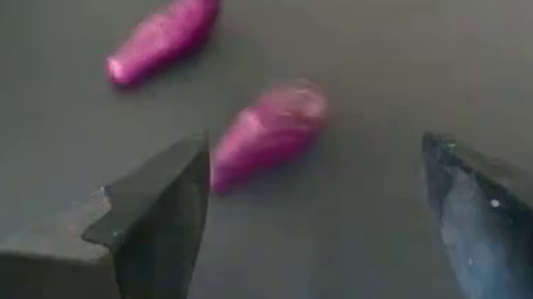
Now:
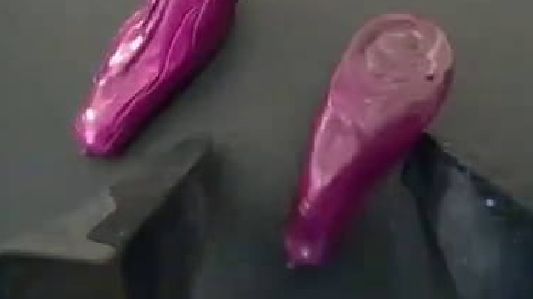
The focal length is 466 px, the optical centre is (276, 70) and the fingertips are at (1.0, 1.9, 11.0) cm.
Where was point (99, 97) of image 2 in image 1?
[127, 53]
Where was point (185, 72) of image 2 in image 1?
[175, 52]
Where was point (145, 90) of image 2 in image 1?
[154, 55]
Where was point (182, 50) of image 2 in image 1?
[180, 39]
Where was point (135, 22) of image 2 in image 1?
[156, 16]
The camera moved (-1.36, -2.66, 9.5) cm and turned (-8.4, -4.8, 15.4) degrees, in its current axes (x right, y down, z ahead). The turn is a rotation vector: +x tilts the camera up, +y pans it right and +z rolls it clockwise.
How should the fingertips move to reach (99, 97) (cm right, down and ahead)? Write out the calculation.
Same point in image 1: (127, 53)
Lens distortion: small
Without the rotation = (127, 53) rotated by (8.4, 4.8, -15.4) degrees = (159, 21)
Shift in y = 21 - 97 = -76 px
Pixels from centre = 21 - 70 = -49 px
Depth = (focal length · move down - pixels from centre · move ahead) / shift = (466 · (-2.66) - (-49) · 9.5) / (-76) = (-1239.56 - (-465.5)) / (-76) = -774.06 / (-76) = 10.2 cm
Right of the camera = (x - centre x) · depth / focal length = (99 - 276) · 10.2 / 466 = -3.9 cm
Down from the camera = (y - centre y) · depth / focal length = (97 - 70) · 10.2 / 466 = 0.6 cm
From the fingertips = (right, down, depth) - fingertips = (-3.9, 0.6, 10.2) - (1.0, 1.9, 11.0) = (-4.9, -1.3, -0.8) cm
Between the fingers? maybe
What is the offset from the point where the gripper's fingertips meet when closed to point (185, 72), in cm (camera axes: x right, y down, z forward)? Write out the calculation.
Same point in image 1: (175, 52)
Lens distortion: small
Without the rotation = (175, 52) rotated by (8.4, 4.8, -15.4) degrees = (204, 7)
Shift in y = 7 - 72 = -65 px
Pixels from centre = 7 - 70 = -63 px
Depth = (focal length · move down - pixels from centre · move ahead) / shift = (466 · (-2.66) - (-63) · 9.5) / (-65) = (-1239.56 - (-598.5)) / (-65) = -641.06 / (-65) = 9.9 cm
Right of the camera = (x - centre x) · depth / focal length = (185 - 276) · 9.9 / 466 = -1.9 cm
Down from the camera = (y - centre y) · depth / focal length = (72 - 70) · 9.9 / 466 = 0.0 cm
From the fingertips = (right, down, depth) - fingertips = (-1.9, 0.0, 9.9) - (1.0, 1.9, 11.0) = (-2.9, -1.9, -1.1) cm
Between the fingers? no
